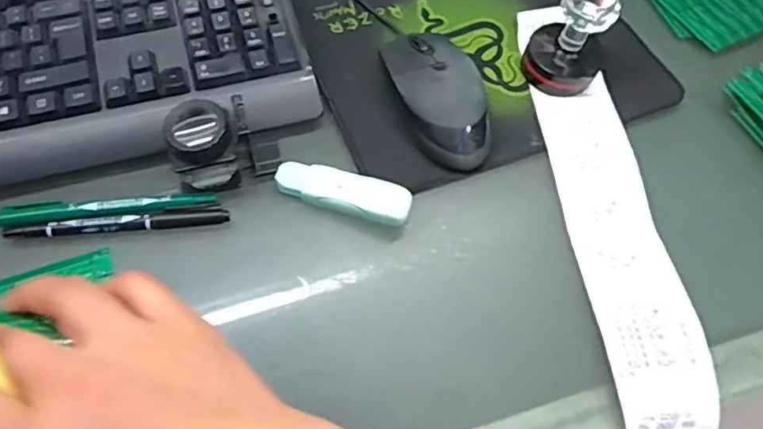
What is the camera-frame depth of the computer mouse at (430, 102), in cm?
41.3
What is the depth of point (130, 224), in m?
0.373
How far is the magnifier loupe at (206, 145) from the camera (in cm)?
37.8
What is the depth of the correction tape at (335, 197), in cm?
38.5
